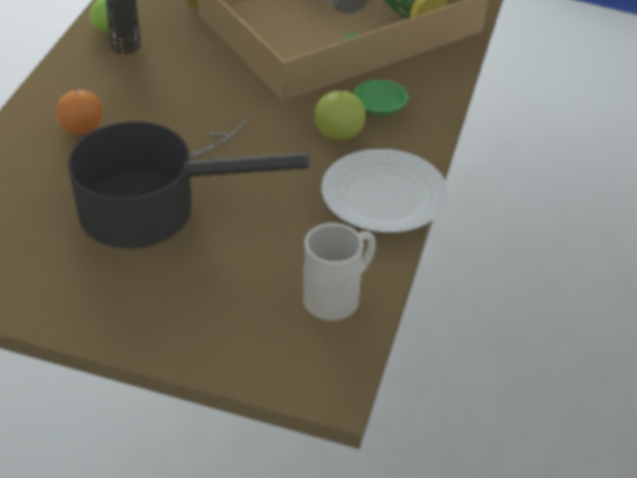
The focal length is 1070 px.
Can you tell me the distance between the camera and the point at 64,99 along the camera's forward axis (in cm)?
161.0

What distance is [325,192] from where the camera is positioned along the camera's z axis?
60.40 inches

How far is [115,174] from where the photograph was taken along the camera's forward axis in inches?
61.89

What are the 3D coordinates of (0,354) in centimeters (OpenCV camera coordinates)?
(-73.4, 26.9, 242.1)

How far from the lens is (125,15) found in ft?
5.738

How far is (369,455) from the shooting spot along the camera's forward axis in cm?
226.9

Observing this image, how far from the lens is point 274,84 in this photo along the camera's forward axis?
5.660 feet

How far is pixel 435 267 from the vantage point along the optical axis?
2.672 meters

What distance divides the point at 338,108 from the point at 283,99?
14.7 centimetres

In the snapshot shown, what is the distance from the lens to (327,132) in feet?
5.313

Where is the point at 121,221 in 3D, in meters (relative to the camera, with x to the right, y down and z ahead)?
(-0.267, -0.024, 1.429)

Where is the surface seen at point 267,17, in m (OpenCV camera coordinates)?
(-0.091, -0.396, 1.893)

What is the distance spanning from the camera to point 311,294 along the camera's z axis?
53.92 inches
